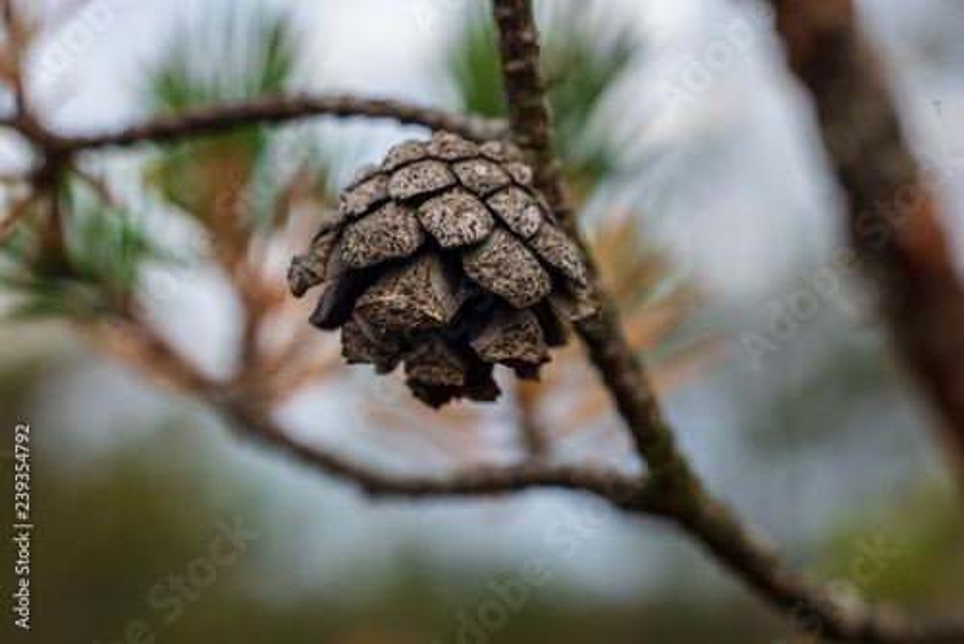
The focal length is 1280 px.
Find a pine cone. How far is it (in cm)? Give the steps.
Location: (446, 268)
Endpoints: (315, 238), (589, 307)
Size in the image = sqrt((589 - 315)^2 + (307 - 238)^2) = 283 px
Actual size: about 4.0 cm
Depth = focal length * actual size / size in the image = 1280 * 4.0 / 283 = 18.1 cm
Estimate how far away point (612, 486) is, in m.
0.241
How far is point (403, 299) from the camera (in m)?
0.174
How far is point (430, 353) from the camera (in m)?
0.185
